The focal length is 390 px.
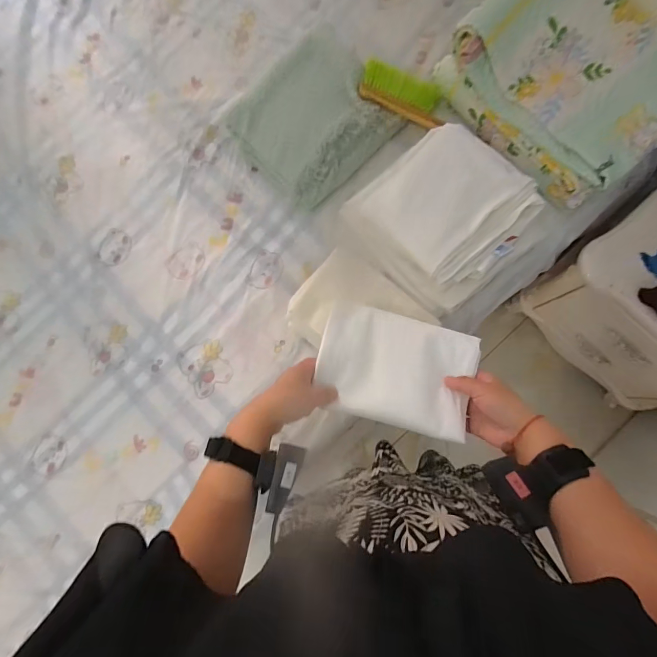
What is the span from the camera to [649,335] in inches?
32.69

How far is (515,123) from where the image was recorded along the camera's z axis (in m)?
0.759

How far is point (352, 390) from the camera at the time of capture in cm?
51.4

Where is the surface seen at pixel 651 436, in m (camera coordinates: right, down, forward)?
(0.938, 0.313, 1.121)

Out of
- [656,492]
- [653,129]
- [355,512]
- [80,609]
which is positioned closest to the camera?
[80,609]

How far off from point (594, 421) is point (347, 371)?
1.043 m

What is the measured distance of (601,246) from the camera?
87.4 cm

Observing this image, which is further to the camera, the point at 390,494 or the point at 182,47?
the point at 182,47

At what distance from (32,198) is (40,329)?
0.321 meters

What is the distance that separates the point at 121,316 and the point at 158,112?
1.642 ft

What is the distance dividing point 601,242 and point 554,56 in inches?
15.81

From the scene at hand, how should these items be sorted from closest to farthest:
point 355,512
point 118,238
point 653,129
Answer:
point 355,512, point 653,129, point 118,238

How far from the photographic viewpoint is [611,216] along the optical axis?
83.8 cm

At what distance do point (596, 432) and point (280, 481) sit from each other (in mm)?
1176

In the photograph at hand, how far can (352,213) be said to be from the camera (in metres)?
0.786

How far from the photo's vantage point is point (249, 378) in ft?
2.710

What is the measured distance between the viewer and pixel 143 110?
933 mm

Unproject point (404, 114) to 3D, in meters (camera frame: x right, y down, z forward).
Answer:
(0.161, -0.453, 0.819)

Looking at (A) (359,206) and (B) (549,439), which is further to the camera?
(A) (359,206)

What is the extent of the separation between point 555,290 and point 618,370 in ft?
0.833

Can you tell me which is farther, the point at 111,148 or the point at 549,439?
the point at 111,148

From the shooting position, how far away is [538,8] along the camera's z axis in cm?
65.8

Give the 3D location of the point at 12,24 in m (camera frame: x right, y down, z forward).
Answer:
(-0.795, -0.764, 0.970)
